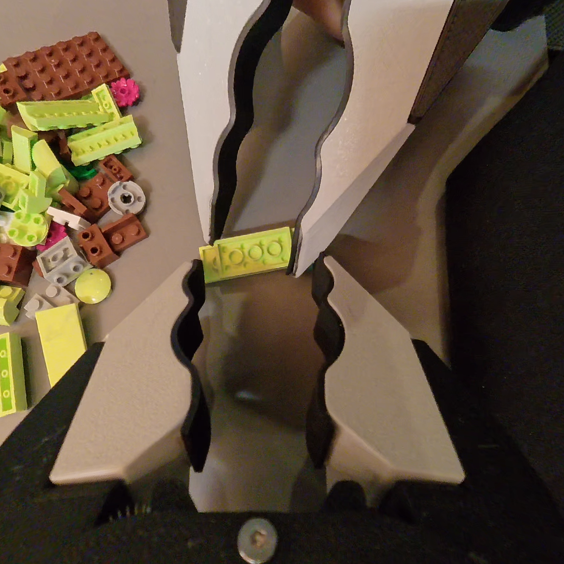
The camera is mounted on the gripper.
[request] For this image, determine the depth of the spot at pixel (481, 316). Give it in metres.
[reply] approx. 0.129 metres
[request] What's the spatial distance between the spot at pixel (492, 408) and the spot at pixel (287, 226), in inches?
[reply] approx. 3.9 inches
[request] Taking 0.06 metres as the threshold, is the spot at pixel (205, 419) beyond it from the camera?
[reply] yes
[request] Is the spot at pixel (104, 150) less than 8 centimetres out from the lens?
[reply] no
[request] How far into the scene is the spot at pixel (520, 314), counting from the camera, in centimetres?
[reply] approx. 12.0 centimetres
